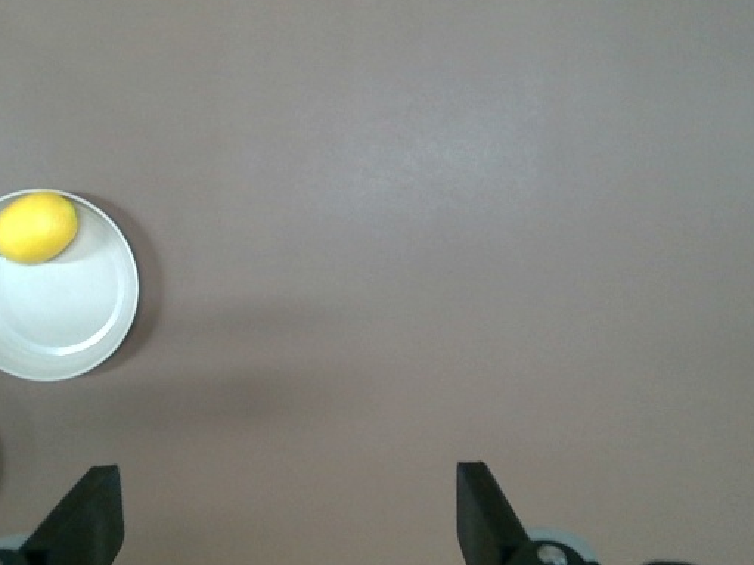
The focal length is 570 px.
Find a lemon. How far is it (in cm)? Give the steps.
Location: (37, 224)
Edges: (27, 195), (43, 260)
Size in the image = sqrt((43 - 27)^2 + (260 - 195)^2) = 67 px
Actual size: about 6.5 cm
Depth = focal length * actual size / size in the image = 570 * 6.5 / 67 = 55.3 cm
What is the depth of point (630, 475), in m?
0.620
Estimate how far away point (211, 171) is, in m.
0.602
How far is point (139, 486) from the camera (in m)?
0.629
